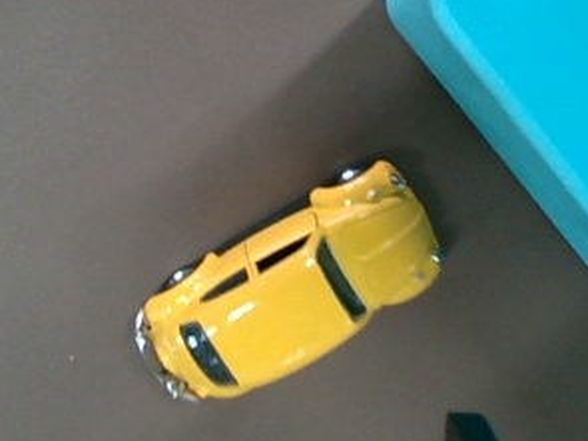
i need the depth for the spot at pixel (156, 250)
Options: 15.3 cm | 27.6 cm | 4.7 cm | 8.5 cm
27.6 cm
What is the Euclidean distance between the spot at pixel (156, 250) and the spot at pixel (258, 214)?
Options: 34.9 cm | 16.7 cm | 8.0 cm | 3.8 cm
3.8 cm
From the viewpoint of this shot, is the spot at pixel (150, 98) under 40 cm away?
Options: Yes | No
Yes
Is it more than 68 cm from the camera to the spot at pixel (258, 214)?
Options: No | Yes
No
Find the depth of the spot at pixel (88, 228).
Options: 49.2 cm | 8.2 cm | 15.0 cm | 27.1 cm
27.1 cm
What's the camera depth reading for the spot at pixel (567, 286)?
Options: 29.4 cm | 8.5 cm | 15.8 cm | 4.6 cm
29.4 cm
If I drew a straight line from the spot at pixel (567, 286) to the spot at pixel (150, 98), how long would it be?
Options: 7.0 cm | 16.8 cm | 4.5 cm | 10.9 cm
16.8 cm
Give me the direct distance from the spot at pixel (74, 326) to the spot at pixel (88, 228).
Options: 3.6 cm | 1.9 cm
3.6 cm
